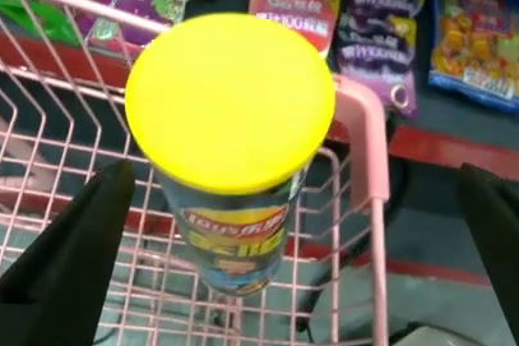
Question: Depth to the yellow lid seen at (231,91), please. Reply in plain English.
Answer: Looking through the camera, the yellow lid seen at (231,91) is about 14.0 centimeters away.

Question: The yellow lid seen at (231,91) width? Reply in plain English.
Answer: A grasp on the yellow lid seen at (231,91) requires a jaw opening of about 6.9 centimeters.

